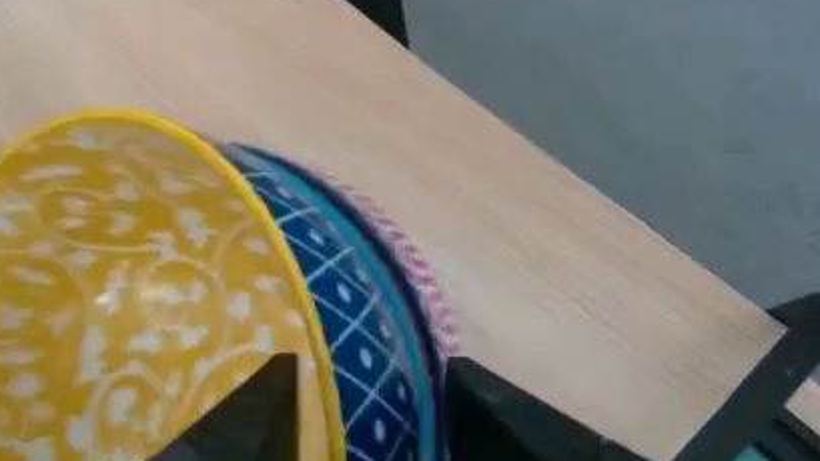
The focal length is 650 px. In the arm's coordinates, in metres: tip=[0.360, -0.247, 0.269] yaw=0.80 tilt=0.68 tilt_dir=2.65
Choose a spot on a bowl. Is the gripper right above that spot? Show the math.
Bowl: pixel (109, 299)
Spot straight below the gripper: (383, 385)
Offset right in the image ≈ -0.065 m
Offset up in the image ≈ 0.024 m
Image right, in the arm's axes = (cos(yaw), sin(yaw)) = (cos(0.80), sin(0.80)) = (0.697, 0.717)
Image up, in the arm's axes = (-sin(yaw), cos(yaw)) = (-0.717, 0.697)
Move = offset right × image right + offset up × image up = -0.065 × (0.697, 0.717) + 0.024 × (-0.717, 0.697) = (-0.063, -0.030) m
New position = tip + move = (0.360, -0.247) + (-0.063, -0.030) = (0.297, -0.277) m
Distance to move = √((-0.063)² + (-0.030)²) = 0.070 m
Lined up (within 0.02 m)? 0.070 ≥ 0.02, so no
